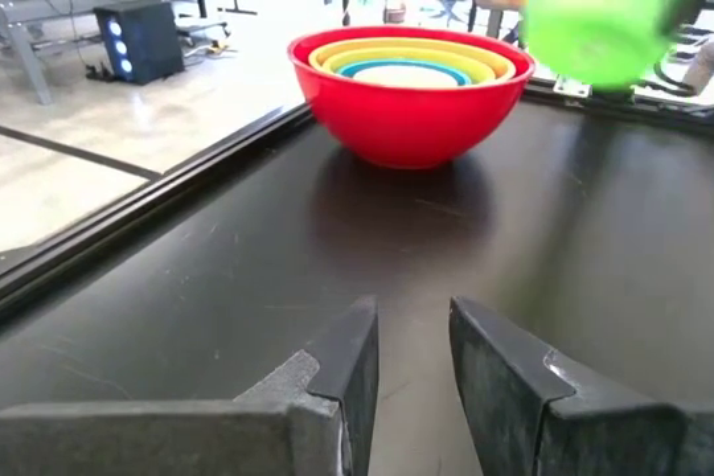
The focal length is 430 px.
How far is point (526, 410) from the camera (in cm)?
6.4
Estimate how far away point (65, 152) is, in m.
1.995
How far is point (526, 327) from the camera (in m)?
0.288
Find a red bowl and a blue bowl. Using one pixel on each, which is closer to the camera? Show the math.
Red bowl: pixel (410, 127), depth ≈ 37.4 cm
Blue bowl: pixel (362, 65), depth ≈ 50.8 cm
Compare the depths: 37.4 < 50.8
Answer: red bowl
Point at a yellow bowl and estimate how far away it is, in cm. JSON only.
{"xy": [504, 68], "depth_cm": 47.0}
